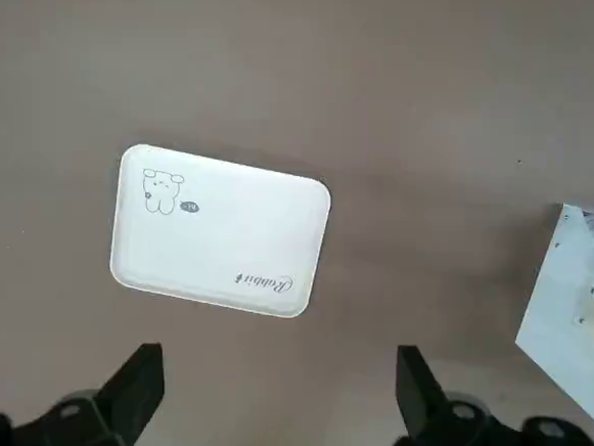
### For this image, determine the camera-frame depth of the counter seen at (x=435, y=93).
Approximately 555 millimeters

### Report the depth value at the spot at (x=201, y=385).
Approximately 663 millimeters

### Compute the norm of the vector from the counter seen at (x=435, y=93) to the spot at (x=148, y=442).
Approximately 737 millimeters

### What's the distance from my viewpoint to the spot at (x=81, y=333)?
Approximately 644 millimeters

